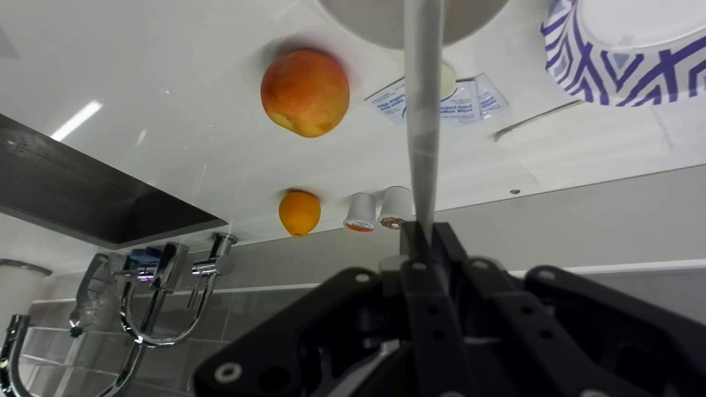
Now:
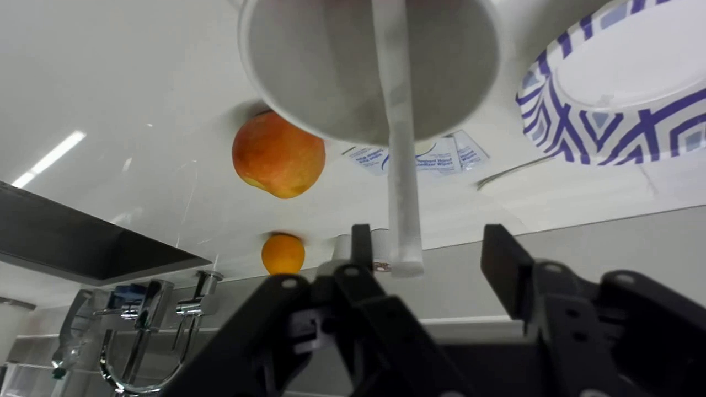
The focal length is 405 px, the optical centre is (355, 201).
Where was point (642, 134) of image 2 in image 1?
[661, 74]
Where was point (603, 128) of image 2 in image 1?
[623, 69]
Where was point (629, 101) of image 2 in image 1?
[649, 41]
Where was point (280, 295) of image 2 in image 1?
on the gripper
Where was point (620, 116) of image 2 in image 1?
[640, 56]
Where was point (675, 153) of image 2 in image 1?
[693, 93]
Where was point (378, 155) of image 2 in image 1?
[400, 101]
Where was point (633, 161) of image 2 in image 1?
[651, 101]
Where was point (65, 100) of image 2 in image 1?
[101, 38]
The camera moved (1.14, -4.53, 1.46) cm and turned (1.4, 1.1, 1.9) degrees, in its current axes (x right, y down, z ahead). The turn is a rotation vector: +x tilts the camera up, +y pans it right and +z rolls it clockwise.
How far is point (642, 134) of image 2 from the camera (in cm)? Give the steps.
Same point in image 1: (661, 74)
Lens distortion: small
Without the rotation = (661, 74) rotated by (-1.4, -1.1, -1.9) degrees = (643, 77)
Shift in y = 77 - 134 = -57 px
Pixels from centre = 77 - 201 = -124 px
Depth = (focal length × move down - pixels from centre × move ahead) / shift = (405 × (-4.53) - (-124) × 1.46) / (-57) = (-1834.65 - (-181.04)) / (-57) = -1653.61 / (-57) = 29.0 cm
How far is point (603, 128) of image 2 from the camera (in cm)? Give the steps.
Same point in image 1: (623, 69)
Lens distortion: small
Without the rotation = (623, 69) rotated by (-1.4, -1.1, -1.9) degrees = (606, 73)
Shift in y = 73 - 128 = -55 px
Pixels from centre = 73 - 201 = -128 px
Depth = (focal length × move down - pixels from centre × move ahead) / shift = (405 × (-4.53) - (-128) × 1.46) / (-55) = (-1834.65 - (-186.88)) / (-55) = -1647.77 / (-55) = 30.0 cm
